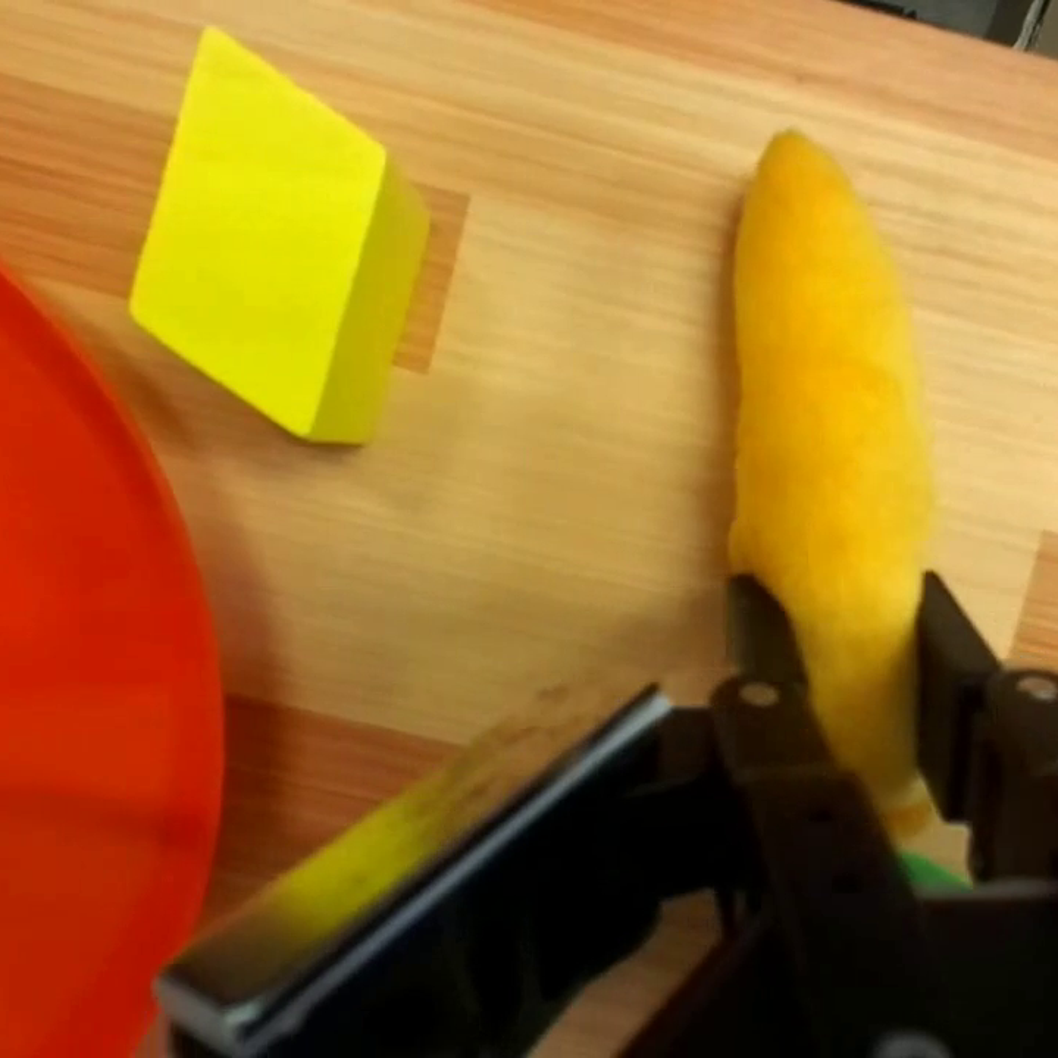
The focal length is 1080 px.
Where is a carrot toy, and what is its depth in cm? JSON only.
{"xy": [829, 368], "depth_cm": 15.7}
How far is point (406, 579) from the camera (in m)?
0.181
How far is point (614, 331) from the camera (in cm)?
18.2
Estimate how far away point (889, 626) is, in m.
0.151
